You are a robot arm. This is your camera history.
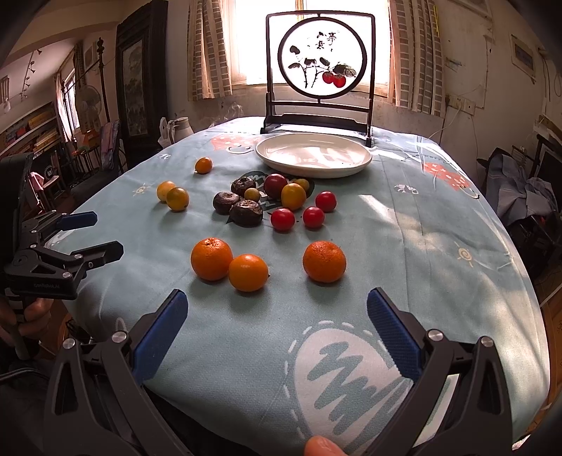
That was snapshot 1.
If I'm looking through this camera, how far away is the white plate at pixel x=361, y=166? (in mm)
368 mm.

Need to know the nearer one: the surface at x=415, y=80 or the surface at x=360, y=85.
The surface at x=415, y=80.

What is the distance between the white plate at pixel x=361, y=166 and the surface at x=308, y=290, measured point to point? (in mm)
272 mm.

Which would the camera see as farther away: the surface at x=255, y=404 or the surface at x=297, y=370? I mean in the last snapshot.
The surface at x=297, y=370.

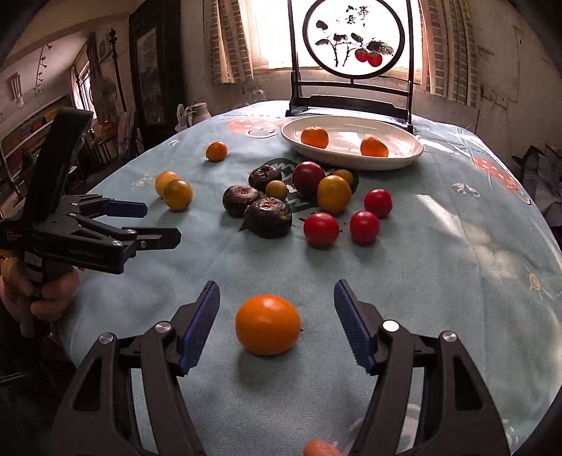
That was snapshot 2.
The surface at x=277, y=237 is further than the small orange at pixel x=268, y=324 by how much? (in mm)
94 mm.

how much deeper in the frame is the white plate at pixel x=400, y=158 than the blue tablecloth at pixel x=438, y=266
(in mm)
93 mm.

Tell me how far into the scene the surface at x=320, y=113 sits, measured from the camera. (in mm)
572 mm.

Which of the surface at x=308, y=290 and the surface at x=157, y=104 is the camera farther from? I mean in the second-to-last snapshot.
The surface at x=157, y=104.

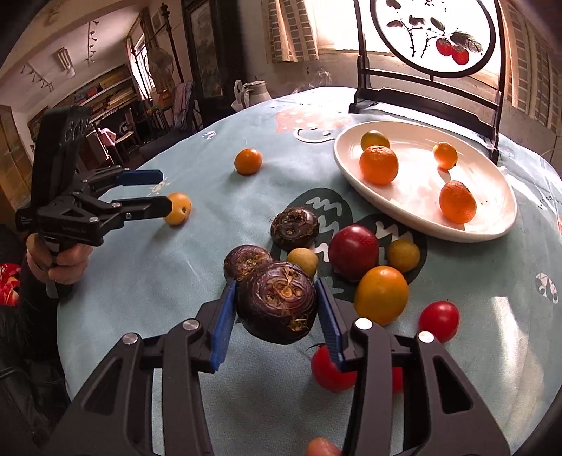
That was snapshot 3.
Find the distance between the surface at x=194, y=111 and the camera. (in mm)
1763 mm.

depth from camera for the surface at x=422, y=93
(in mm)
709 mm.

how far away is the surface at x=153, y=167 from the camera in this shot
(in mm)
366 mm.

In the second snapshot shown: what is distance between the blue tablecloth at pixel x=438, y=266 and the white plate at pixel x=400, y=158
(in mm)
159 mm.

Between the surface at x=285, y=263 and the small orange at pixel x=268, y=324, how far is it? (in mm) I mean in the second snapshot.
74 mm.

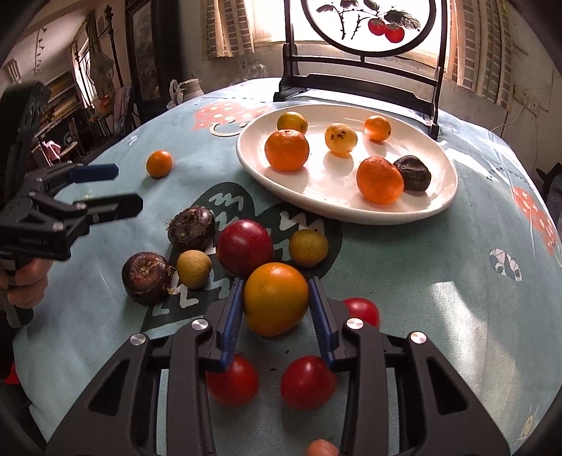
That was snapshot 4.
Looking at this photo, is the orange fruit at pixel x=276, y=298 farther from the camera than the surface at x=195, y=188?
No.

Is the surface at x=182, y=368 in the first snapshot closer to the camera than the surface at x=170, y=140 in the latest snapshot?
Yes.

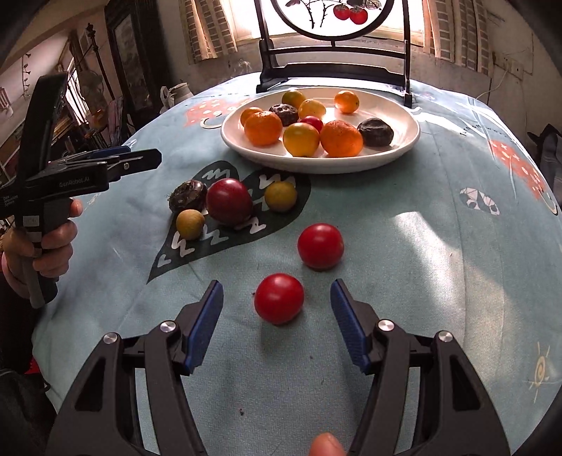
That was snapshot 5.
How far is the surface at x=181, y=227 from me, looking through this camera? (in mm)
171 mm.

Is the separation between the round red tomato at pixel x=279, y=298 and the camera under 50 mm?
No.

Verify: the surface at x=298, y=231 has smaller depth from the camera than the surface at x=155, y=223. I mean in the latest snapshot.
Yes.

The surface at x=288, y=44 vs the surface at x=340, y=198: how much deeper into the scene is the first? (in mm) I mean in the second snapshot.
710 mm.

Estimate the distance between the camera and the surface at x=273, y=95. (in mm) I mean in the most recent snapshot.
319 mm.

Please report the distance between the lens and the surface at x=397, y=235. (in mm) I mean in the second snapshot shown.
186 mm.

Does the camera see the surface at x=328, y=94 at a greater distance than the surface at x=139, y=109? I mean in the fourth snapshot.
No.

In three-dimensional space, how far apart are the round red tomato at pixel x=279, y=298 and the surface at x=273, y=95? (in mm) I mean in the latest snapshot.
335 mm.

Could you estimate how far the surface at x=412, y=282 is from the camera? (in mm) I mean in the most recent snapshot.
119 mm.

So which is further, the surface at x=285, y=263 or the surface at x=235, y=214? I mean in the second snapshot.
The surface at x=235, y=214.

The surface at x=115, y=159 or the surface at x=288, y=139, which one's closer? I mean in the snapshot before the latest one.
The surface at x=288, y=139.

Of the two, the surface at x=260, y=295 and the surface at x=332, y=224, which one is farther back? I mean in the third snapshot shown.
The surface at x=332, y=224.

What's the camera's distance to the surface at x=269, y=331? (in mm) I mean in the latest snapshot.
122 mm.

